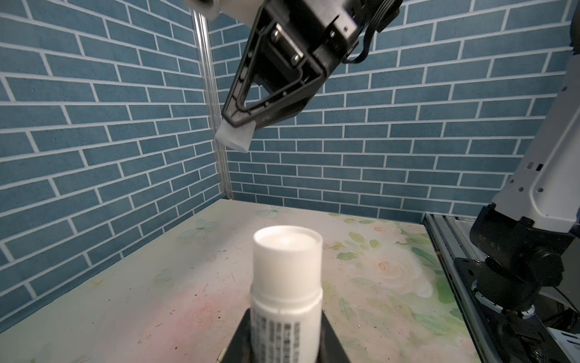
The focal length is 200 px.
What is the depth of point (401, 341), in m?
0.29
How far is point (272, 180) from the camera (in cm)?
77.8
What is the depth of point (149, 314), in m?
0.36
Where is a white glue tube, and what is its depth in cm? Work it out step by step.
Position in the image: (287, 276)
Edges: (249, 294), (323, 294)
Apparent size = 323 - 249 = 74 px
Real size ≈ 2.4 cm
Depth = focal length × real size / apparent size = 200 × 2.4 / 74 = 6.5 cm
